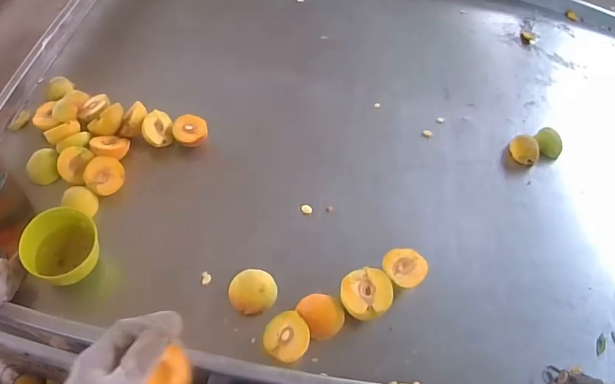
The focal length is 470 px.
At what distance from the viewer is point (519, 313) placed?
642 millimetres

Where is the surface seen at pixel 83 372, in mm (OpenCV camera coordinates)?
(-169, 147, 319)

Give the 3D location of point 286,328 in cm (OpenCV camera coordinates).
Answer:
(-2.0, 16.6, 55.6)

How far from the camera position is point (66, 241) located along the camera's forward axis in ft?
1.943

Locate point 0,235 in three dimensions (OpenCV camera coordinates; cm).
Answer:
(-45.9, 6.9, 59.4)

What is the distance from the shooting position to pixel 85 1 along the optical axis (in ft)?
3.114

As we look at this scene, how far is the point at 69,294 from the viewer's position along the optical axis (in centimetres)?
59.3

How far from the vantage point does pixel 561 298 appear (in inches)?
26.05

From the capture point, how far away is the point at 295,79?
0.872m

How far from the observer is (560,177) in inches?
31.97

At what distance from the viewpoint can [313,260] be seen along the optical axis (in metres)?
0.657

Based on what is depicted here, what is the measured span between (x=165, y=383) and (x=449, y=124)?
2.242ft

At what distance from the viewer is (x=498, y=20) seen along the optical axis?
110.9cm
